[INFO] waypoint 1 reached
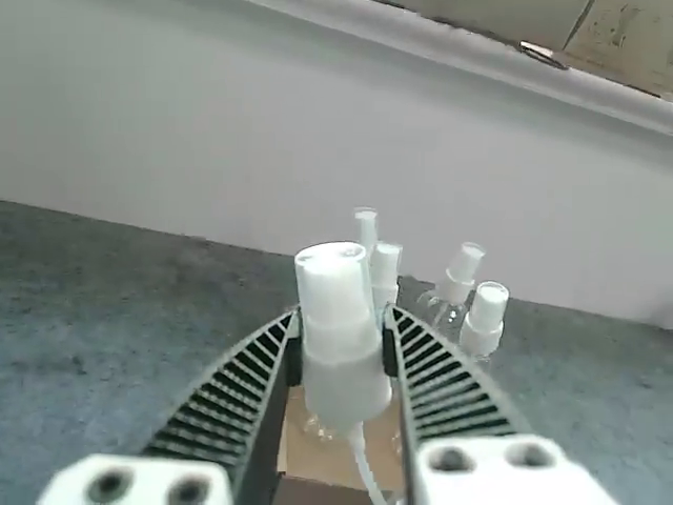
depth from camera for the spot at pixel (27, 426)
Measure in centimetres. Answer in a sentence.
The camera is 27.6 centimeters from the spot at pixel (27, 426).
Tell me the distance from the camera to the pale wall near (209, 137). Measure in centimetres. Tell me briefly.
Estimated at 44.2 centimeters.
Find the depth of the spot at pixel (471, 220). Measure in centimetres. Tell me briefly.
Maybe 51.6 centimeters.
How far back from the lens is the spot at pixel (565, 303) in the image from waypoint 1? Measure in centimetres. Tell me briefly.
About 59.1 centimeters from the camera.
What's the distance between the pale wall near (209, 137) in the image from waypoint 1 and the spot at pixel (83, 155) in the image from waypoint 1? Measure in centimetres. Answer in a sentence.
I get 11.6 centimeters.
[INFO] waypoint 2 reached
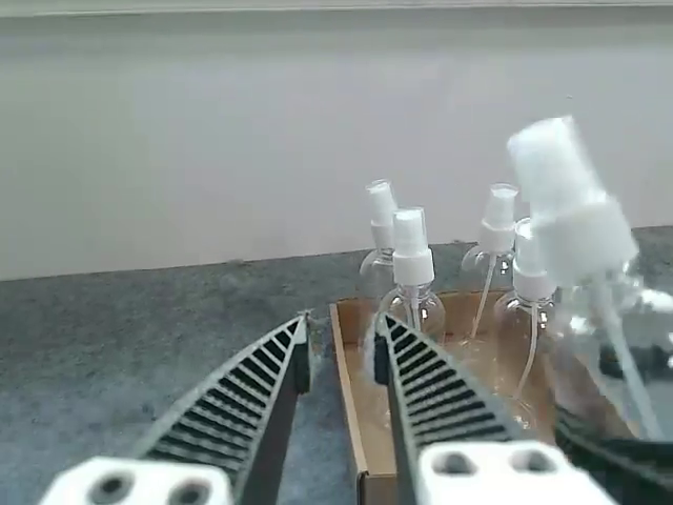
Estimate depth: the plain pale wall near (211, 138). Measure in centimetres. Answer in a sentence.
The plain pale wall near (211, 138) sits about 43.1 centimeters away.
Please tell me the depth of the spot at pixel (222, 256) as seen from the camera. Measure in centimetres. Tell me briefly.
49.2 centimeters.
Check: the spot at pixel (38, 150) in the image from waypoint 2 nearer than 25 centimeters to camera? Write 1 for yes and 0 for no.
0
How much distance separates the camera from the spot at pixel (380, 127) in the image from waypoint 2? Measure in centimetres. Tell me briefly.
Close to 44.7 centimeters.
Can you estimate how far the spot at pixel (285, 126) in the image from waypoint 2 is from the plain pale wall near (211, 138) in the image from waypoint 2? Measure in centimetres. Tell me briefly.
Looks like 6.7 centimeters.
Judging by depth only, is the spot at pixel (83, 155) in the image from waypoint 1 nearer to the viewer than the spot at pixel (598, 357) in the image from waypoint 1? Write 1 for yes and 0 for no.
1
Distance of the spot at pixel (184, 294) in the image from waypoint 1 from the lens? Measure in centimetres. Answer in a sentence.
I'd estimate 41.8 centimeters.
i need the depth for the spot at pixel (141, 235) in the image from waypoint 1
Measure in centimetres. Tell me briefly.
47.9 centimeters.
